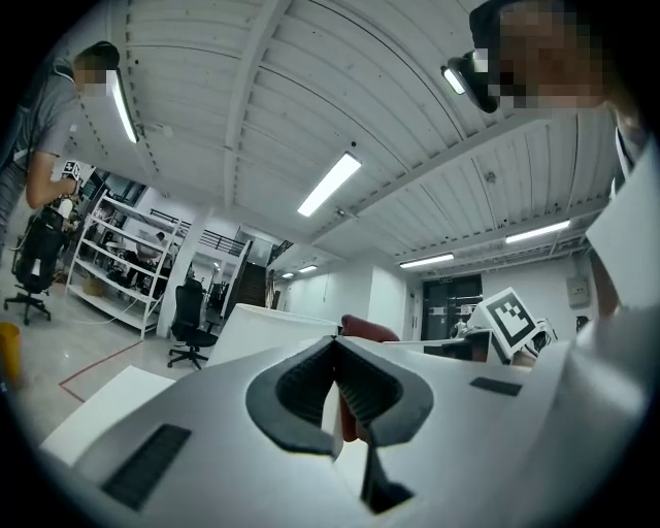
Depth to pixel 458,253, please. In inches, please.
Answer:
Approx. 120.2 in.
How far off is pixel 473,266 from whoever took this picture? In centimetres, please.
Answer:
Approx. 313.7 cm.
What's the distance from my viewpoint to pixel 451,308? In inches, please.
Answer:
Approx. 140.1 in.
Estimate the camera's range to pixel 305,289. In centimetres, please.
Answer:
Approx. 550.1 cm.
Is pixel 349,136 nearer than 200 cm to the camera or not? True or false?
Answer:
True.
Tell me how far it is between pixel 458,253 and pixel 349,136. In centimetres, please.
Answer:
Approx. 343.4 cm.
